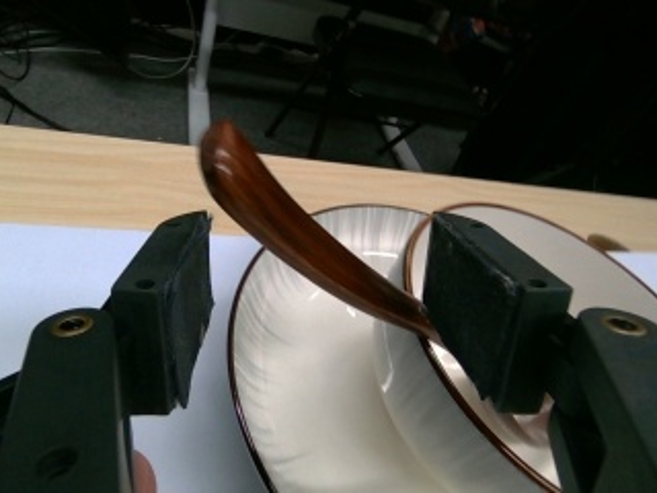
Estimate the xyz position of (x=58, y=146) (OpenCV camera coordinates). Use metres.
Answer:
(-0.164, -0.061, 0.257)

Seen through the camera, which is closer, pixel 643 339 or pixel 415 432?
pixel 643 339

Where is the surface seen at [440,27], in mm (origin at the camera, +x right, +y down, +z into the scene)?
(371, -733, 1526)

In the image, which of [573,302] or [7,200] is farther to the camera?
[7,200]

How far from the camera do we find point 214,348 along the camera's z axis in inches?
7.10

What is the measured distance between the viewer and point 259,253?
18.0 cm

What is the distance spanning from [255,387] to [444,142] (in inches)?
68.12

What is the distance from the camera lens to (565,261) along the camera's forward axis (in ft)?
0.61

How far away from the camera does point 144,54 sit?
5.112ft

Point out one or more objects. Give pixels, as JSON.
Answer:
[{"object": "handle", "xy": [286, 218]}]

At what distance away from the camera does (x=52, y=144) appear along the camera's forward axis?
10.08 inches

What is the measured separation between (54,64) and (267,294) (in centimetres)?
156.6

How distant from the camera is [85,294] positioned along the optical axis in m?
0.17

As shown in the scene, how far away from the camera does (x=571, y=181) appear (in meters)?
1.34

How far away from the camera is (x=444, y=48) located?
1.57 meters

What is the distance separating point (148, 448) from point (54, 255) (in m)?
0.09

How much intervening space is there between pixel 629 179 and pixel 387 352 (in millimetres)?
1417
